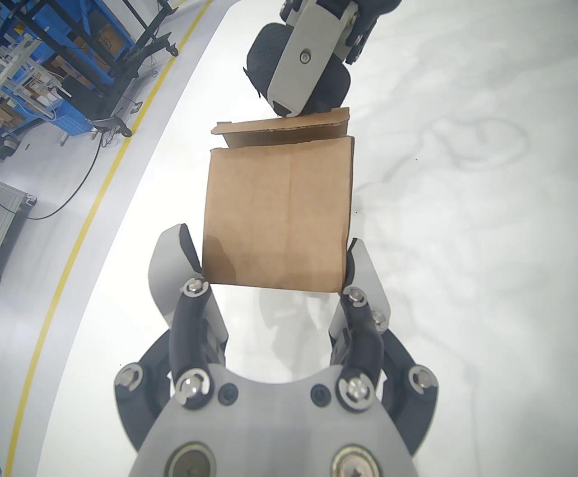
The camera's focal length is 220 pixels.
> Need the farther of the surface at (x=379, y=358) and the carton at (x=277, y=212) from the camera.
the carton at (x=277, y=212)
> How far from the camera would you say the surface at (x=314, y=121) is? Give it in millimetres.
109 millimetres
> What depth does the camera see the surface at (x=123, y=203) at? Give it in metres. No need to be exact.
1.41 metres
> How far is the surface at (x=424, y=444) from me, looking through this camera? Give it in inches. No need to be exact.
5 inches
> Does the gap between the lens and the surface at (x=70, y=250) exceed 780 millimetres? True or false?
true
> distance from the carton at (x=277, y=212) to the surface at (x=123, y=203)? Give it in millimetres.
1672 millimetres
